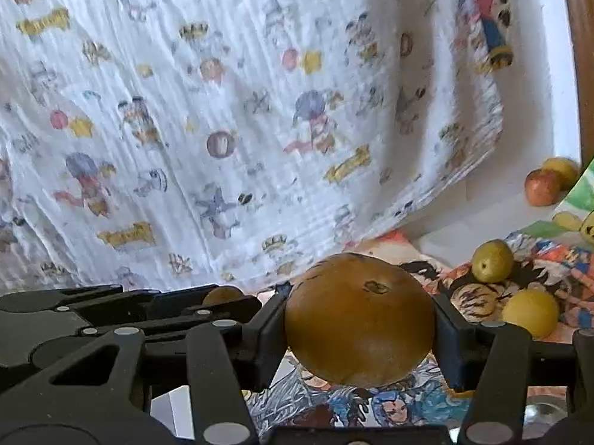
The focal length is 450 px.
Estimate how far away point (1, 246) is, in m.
0.453
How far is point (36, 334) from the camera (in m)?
0.158
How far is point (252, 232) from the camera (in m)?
0.579
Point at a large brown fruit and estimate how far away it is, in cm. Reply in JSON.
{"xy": [359, 319], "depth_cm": 11.7}
